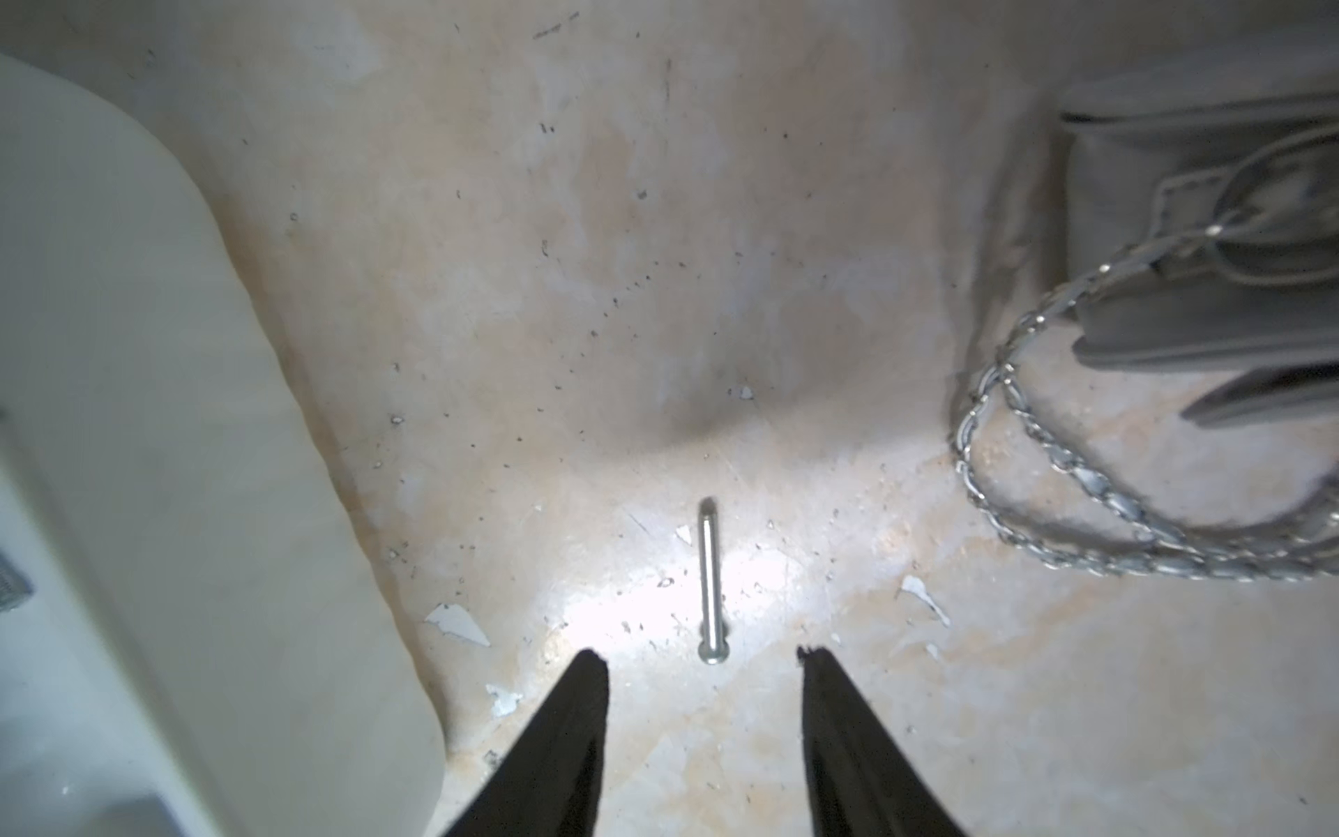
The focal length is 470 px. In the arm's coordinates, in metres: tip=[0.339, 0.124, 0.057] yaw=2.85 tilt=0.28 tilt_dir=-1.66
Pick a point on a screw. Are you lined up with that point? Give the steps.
Screw: at (713, 649)
Where the gripper would land: (689, 563)
Error right in the picture ≈ 0.007 m
Error up in the picture ≈ -0.028 m
Picture right, in the arm's axes = (cos(yaw), sin(yaw)) = (cos(2.85), sin(2.85)) = (-0.958, 0.287)
Picture up, in the arm's axes = (-sin(yaw), cos(yaw)) = (-0.287, -0.958)
Move = error right * picture right + error up * picture up = 0.007 * (-0.958, 0.287) + (-0.028) * (-0.287, -0.958) = (0.001, 0.029) m
Target = tip + move = (0.339, 0.124) + (0.001, 0.029) = (0.340, 0.153) m
Length of the move = sqrt(0.001^2 + 0.029^2) = 0.029 m
Lined up (within 0.02 m)? 0.029 >= 0.02, so no
